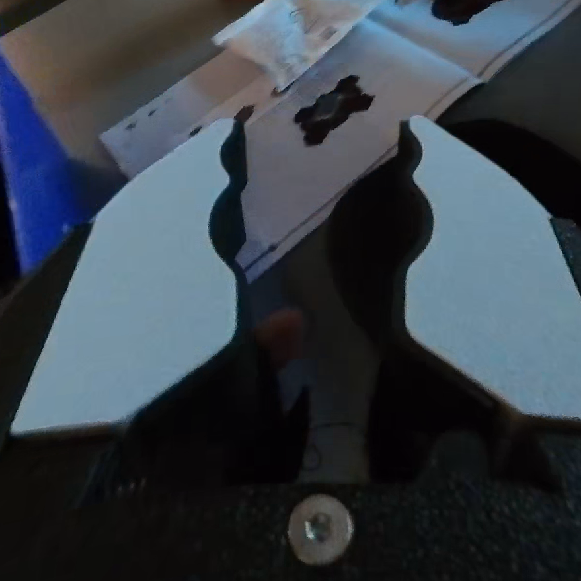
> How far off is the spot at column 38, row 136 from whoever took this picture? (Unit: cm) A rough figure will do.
29
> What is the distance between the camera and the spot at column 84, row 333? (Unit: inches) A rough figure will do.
3
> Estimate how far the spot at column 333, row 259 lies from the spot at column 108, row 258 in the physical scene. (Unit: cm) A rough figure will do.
18
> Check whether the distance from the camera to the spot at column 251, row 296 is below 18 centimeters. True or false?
false
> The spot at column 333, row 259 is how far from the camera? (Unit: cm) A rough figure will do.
26
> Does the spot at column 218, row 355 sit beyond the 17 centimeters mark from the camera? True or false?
false
